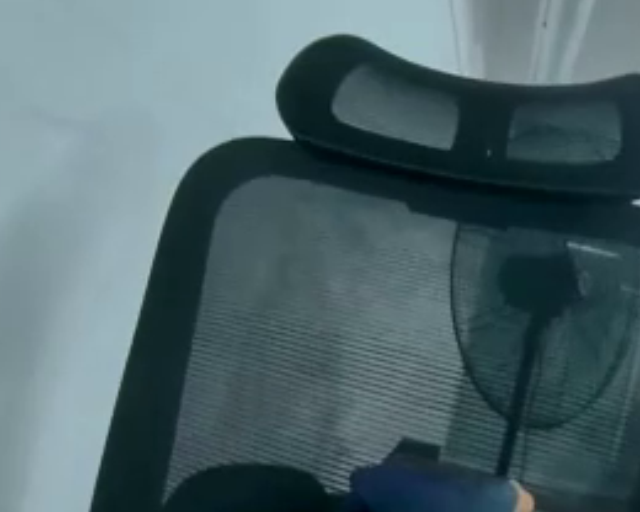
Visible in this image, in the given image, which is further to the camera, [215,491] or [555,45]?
[555,45]

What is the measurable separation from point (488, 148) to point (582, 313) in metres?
0.173

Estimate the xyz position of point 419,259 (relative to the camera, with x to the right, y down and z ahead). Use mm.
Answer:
(79, 2, 297)

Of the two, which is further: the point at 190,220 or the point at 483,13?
the point at 483,13

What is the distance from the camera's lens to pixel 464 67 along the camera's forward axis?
1.708 metres

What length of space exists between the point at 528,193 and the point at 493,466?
0.737 feet

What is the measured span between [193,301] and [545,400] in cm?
30.2

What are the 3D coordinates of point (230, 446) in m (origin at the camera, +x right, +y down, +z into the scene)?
(-0.077, 0.142, 0.277)

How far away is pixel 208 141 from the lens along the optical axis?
1.843 ft

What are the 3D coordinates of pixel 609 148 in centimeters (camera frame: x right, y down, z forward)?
(22.8, -10.3, 24.7)

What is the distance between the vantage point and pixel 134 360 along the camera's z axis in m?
0.316

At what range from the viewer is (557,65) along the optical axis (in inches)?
76.31

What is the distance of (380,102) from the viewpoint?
364 mm

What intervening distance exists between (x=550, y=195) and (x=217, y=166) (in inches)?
12.41

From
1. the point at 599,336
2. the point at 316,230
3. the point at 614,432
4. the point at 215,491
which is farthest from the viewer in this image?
the point at 316,230

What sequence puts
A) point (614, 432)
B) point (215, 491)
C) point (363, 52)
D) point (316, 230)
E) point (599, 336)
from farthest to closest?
point (363, 52)
point (316, 230)
point (215, 491)
point (599, 336)
point (614, 432)

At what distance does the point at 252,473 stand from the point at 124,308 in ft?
1.014

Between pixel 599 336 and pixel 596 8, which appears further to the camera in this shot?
pixel 596 8

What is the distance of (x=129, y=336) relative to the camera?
487 mm

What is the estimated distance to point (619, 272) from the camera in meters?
0.228

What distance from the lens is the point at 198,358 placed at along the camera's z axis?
12.65 inches

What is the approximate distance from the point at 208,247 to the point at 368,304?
6.44 inches

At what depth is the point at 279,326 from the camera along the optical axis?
0.310m
